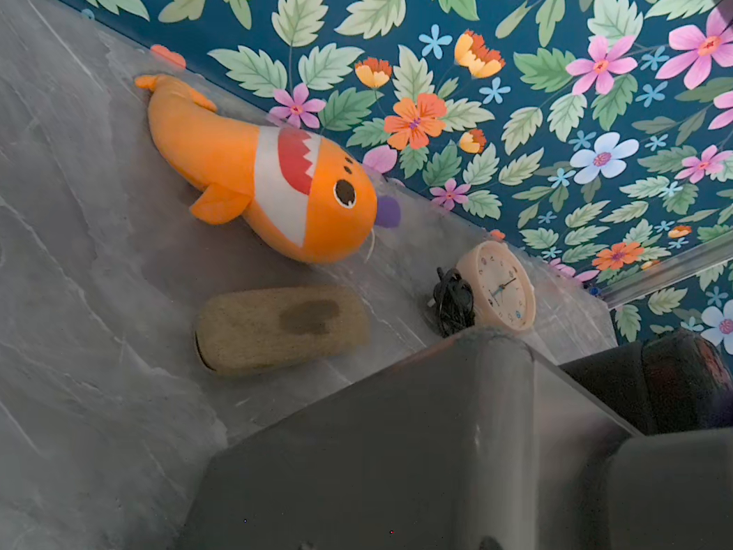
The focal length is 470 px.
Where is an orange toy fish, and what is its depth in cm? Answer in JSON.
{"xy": [273, 176], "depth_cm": 37.4}
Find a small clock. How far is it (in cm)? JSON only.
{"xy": [492, 269], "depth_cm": 63.1}
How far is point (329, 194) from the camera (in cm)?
38.4
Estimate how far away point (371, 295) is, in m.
0.511
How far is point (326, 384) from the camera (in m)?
0.432
